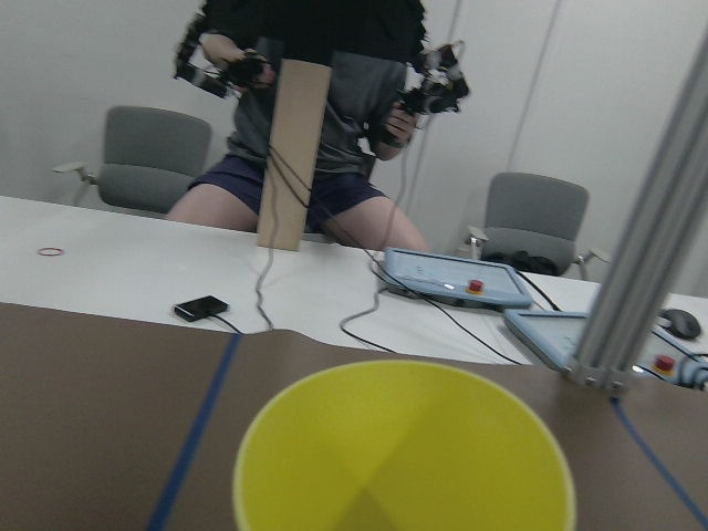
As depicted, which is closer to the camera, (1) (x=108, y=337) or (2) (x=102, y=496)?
(2) (x=102, y=496)

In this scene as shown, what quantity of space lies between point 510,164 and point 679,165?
1522mm

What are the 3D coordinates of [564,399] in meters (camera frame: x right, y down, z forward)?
(0.226, 0.142, 0.550)

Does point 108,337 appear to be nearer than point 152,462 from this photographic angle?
No

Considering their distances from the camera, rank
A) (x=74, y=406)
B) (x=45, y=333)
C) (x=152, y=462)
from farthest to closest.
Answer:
(x=45, y=333), (x=74, y=406), (x=152, y=462)

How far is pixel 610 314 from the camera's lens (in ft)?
1.870

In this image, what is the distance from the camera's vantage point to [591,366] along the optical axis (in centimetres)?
58.9

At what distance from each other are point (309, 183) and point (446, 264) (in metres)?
0.321

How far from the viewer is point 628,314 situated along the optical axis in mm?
564

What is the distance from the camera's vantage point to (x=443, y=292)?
3.053 ft

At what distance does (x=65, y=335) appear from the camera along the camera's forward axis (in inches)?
20.00

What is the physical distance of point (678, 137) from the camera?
1.639 ft

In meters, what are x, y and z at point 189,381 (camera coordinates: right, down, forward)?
(-0.151, 0.104, 0.473)

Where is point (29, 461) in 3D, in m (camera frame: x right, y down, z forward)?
(-0.223, 0.133, 0.350)

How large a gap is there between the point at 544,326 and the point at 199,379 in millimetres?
618

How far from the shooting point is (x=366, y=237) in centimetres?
129.6

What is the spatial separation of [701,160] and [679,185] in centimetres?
2.9

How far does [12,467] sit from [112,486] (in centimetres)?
6.7

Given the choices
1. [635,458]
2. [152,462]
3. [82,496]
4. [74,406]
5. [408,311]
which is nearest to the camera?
[82,496]

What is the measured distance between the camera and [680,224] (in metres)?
0.522

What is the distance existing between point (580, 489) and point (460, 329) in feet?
1.461

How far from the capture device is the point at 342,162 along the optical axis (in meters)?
1.284

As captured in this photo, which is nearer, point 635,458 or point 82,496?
point 82,496
